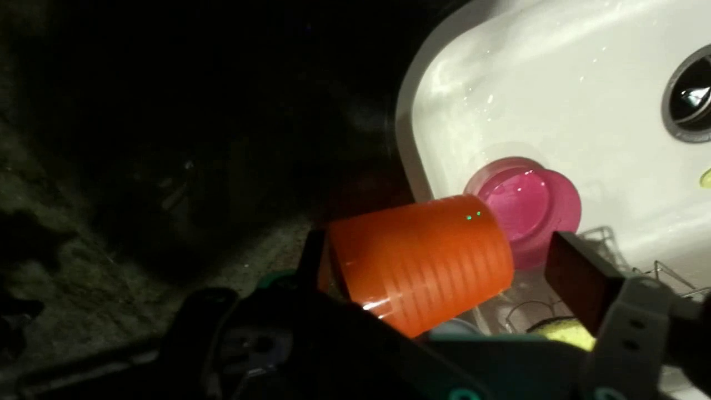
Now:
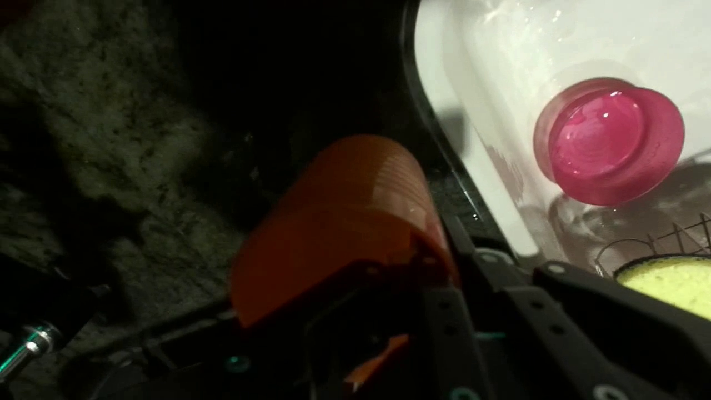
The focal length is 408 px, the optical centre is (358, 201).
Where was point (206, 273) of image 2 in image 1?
[130, 309]
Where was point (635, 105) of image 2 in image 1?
[543, 184]
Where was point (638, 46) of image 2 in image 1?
[549, 136]
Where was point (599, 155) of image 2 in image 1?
[513, 223]
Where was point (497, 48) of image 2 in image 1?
[439, 118]
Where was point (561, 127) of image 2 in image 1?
[485, 196]
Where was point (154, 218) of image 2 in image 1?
[80, 241]
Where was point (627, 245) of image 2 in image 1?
[532, 306]
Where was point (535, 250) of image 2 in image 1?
hidden
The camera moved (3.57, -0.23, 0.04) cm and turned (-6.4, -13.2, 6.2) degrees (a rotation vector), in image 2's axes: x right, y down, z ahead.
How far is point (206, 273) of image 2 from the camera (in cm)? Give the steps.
Match in image 1: (130, 309)
Lens distortion: small
Corrected for the turn = (130, 309) rotated by (6.4, 13.2, -6.2) degrees = (254, 270)
Disparity in x = 254 - 206 = 48 px
Pixels from centre = 254 - 358 = -104 px
Depth = (focal length * move right - pixels from centre * move ahead) / disparity = (408 * 3.57 - (-104) * 0.04) / 48 = (1456.56 - (-4.16)) / 48 = 1460.72 / 48 = 30.4 cm
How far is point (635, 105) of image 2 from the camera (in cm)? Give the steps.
Match in image 1: (543, 184)
Lens distortion: small
Corrected for the turn = (543, 184) rotated by (6.4, 13.2, -6.2) degrees = (670, 103)
Disparity in x = 670 - 635 = 35 px
Pixels from centre = 670 - 358 = 312 px
Depth = (focal length * move right - pixels from centre * move ahead) / disparity = (408 * 3.57 - 312 * 0.04) / 35 = (1456.56 - 12.48) / 35 = 1444.08 / 35 = 41.3 cm
